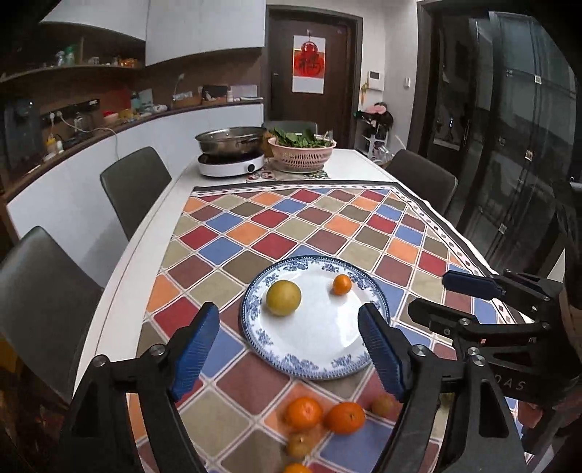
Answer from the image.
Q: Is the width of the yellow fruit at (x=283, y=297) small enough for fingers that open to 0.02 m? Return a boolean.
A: False
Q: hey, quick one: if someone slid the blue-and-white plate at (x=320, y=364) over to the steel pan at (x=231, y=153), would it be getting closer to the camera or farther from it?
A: Farther
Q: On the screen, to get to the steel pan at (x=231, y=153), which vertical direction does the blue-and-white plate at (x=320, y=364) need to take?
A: Up
